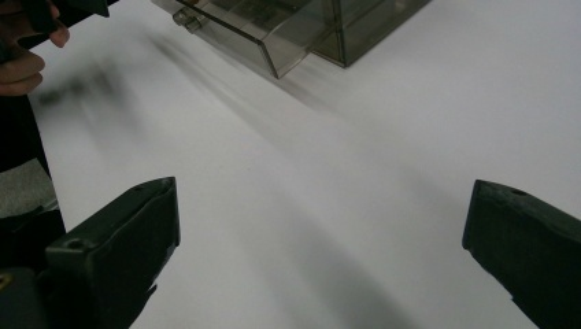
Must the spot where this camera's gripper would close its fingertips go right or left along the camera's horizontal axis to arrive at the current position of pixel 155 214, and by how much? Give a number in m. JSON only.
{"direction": "left", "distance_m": 0.043}

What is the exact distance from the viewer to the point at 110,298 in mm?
59

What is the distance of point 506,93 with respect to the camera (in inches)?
7.52

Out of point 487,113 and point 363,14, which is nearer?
point 487,113

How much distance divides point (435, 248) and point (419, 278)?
1.8 cm

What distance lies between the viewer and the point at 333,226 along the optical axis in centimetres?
17.2

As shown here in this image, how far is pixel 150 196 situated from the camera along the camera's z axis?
76 mm

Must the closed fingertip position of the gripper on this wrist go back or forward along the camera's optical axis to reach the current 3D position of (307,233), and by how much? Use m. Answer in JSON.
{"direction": "forward", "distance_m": 0.061}

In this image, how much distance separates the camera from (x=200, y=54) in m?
0.309

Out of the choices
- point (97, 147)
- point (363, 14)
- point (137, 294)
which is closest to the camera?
point (137, 294)

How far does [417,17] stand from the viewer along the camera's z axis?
0.256m

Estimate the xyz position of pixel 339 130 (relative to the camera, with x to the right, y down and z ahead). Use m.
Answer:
(0.035, -0.024, 0.209)

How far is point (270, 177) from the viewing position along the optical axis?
0.202 metres

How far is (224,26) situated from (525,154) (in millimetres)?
204

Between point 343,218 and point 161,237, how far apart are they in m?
0.116

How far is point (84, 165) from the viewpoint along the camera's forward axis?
25.9 centimetres

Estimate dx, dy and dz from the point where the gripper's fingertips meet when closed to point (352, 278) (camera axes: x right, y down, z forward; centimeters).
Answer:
(2.4, 5.1, 4.2)

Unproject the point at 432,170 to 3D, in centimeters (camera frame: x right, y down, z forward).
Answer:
(8.5, 0.3, 17.5)

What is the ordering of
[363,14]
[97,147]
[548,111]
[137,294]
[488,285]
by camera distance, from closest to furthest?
[137,294] → [488,285] → [548,111] → [363,14] → [97,147]

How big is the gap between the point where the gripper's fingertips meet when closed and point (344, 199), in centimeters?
7.3

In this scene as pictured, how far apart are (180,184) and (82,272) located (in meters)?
0.169

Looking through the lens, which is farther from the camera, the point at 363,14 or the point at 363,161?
the point at 363,14

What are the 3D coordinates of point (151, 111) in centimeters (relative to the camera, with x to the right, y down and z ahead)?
(-12.9, -5.0, 27.7)

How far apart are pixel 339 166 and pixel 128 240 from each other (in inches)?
5.74

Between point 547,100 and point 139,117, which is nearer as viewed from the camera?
point 547,100

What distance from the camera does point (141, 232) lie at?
0.070 meters

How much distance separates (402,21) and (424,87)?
0.266ft
